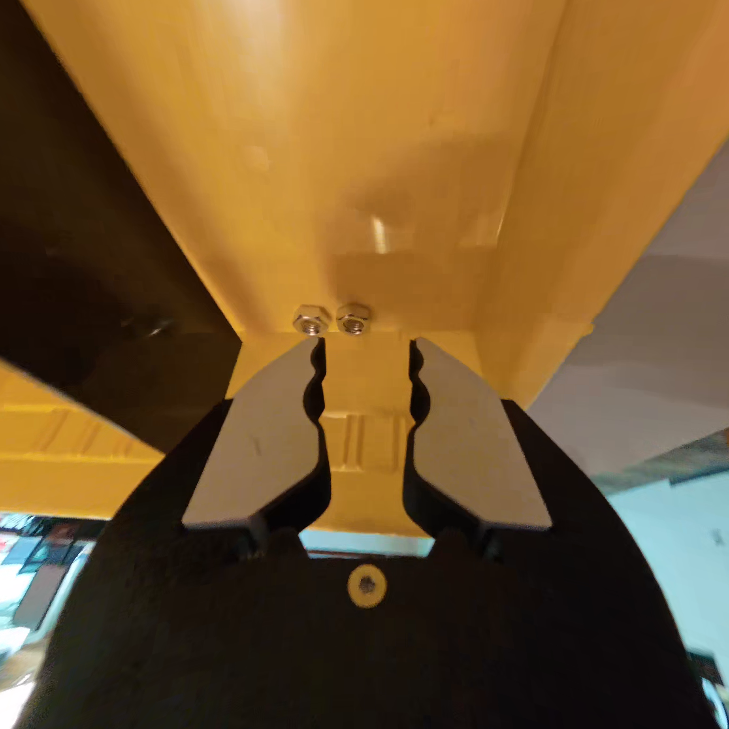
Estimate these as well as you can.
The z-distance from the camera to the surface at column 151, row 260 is 5 inches.
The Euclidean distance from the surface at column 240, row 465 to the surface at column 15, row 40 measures 5 inches.
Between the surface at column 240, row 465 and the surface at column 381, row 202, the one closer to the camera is the surface at column 240, row 465.
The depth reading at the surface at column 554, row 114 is 3 inches.
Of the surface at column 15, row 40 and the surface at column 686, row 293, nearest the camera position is the surface at column 15, row 40.
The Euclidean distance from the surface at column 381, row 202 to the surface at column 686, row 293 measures 6 inches.
